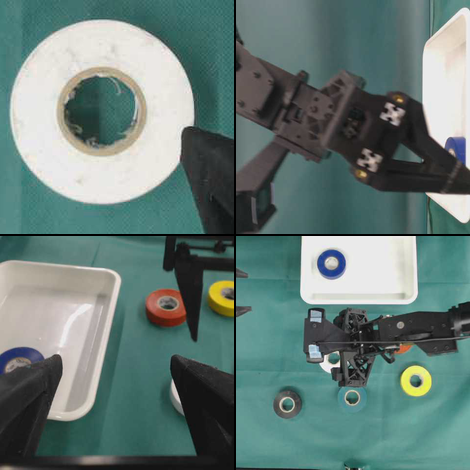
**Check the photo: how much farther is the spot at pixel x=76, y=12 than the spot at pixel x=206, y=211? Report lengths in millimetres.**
136 millimeters.

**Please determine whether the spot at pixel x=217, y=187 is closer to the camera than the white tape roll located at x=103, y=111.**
Yes.

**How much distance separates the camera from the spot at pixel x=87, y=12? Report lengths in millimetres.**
271 millimeters.

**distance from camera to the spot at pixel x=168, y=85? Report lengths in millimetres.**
257 millimeters.

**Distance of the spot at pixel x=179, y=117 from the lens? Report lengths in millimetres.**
258 millimeters.

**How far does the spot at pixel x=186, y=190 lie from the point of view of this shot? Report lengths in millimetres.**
279 millimeters.

